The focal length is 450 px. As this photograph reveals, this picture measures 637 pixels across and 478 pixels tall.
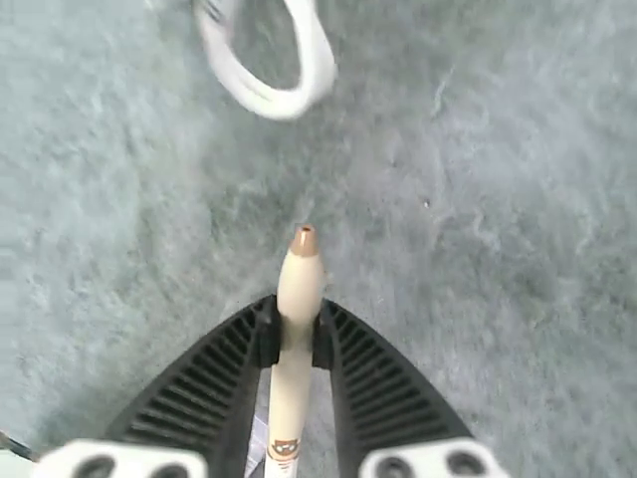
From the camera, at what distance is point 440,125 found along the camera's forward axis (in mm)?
240

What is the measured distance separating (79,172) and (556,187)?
10.34 inches

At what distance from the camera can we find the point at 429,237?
0.761ft

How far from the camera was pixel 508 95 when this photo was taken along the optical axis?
24.1 cm

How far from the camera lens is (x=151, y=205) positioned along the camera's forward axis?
25.4 cm

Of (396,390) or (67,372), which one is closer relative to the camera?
(396,390)

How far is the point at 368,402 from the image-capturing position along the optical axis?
0.094m

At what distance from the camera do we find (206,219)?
24.9 cm

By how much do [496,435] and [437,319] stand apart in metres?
0.061

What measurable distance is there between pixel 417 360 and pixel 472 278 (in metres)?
0.050

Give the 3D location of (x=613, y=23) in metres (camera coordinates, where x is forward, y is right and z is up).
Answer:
(0.239, 0.153, 0.115)

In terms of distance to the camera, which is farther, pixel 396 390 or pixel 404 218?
pixel 404 218

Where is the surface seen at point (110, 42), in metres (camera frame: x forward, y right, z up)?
(0.269, -0.130, 0.118)

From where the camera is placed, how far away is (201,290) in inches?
9.66

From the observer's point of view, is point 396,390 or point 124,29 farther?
point 124,29

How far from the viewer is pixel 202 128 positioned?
256 mm

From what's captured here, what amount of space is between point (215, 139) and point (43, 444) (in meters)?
0.195

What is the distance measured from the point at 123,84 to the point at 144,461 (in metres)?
0.247

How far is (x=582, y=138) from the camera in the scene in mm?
232

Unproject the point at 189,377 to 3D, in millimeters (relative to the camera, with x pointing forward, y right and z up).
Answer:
(96, -30, -30)

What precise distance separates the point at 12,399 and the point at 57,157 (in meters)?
0.141
